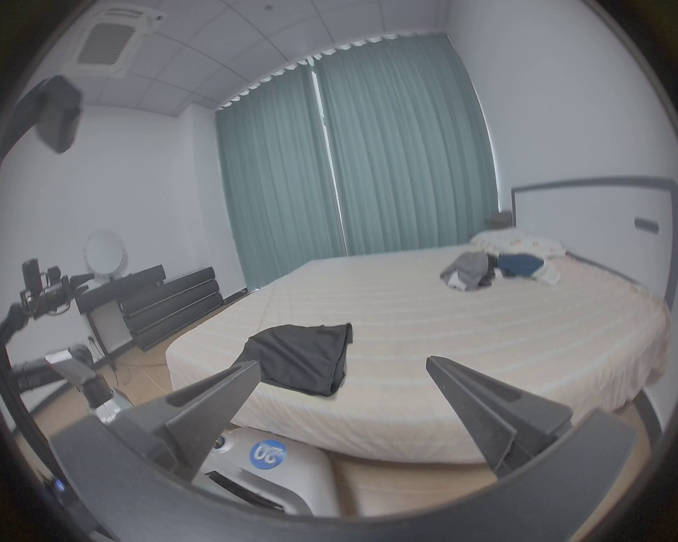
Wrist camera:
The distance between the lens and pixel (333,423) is 305mm.
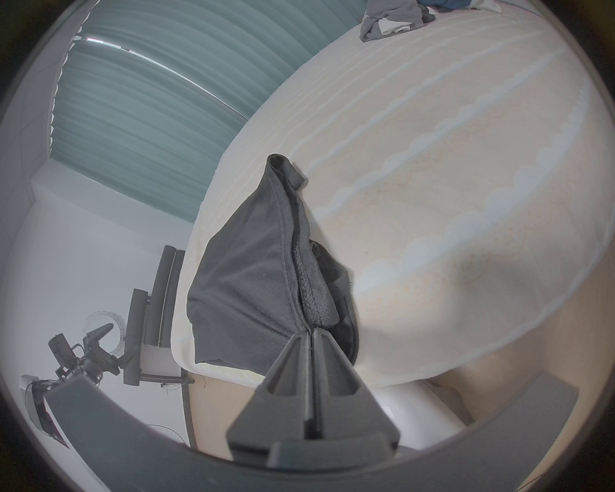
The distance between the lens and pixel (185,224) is 2060mm.
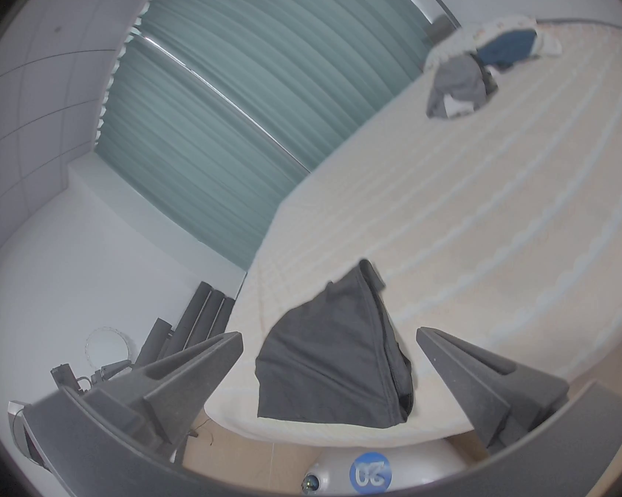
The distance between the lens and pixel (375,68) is 1070mm.
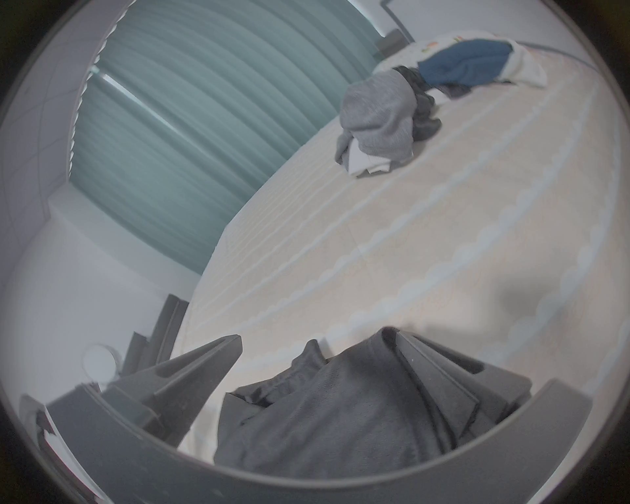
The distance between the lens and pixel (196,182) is 1346mm.
